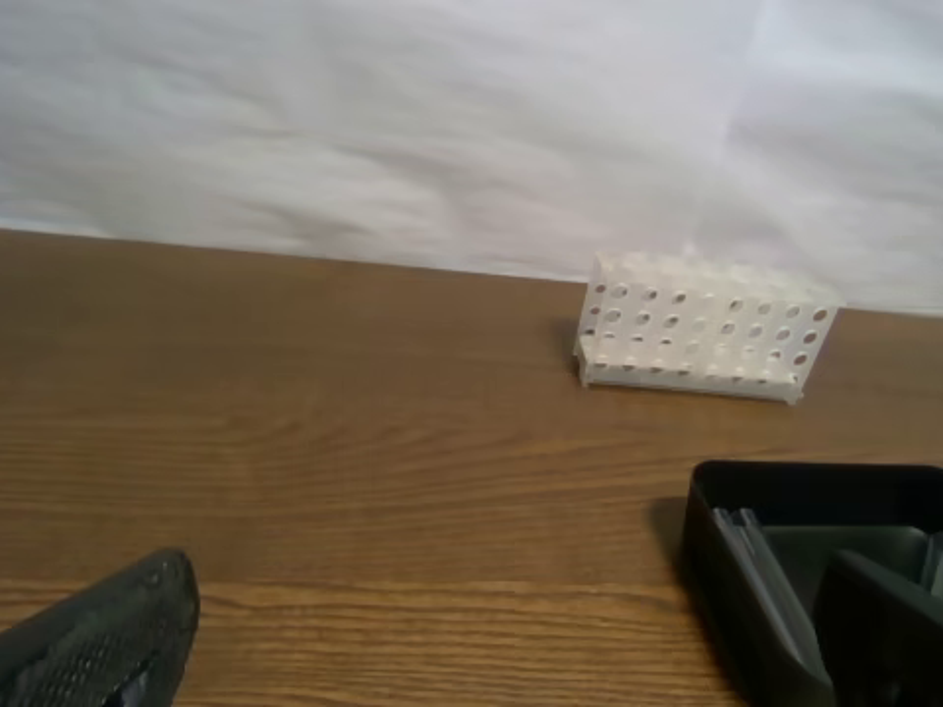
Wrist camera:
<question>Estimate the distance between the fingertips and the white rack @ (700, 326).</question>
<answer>The gap is 42 centimeters.</answer>
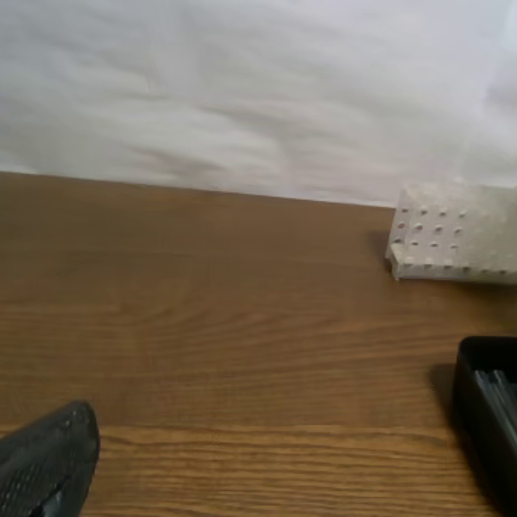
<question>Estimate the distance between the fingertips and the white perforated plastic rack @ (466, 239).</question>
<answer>The gap is 42 centimeters.</answer>
